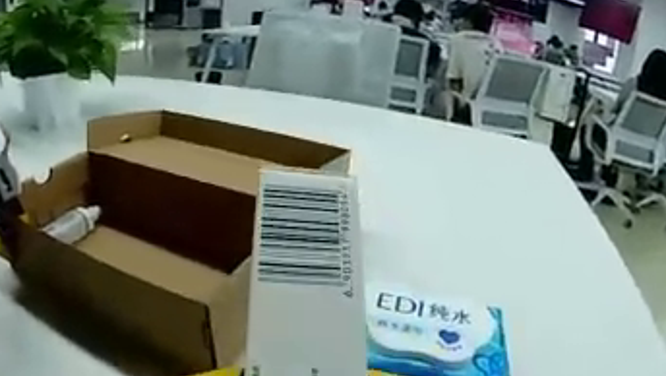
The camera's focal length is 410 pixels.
the barcode width across: 2 centimetres.
depth reading for the barcode: 10 centimetres.
distance from camera to the blue tissue pack: 26 centimetres.
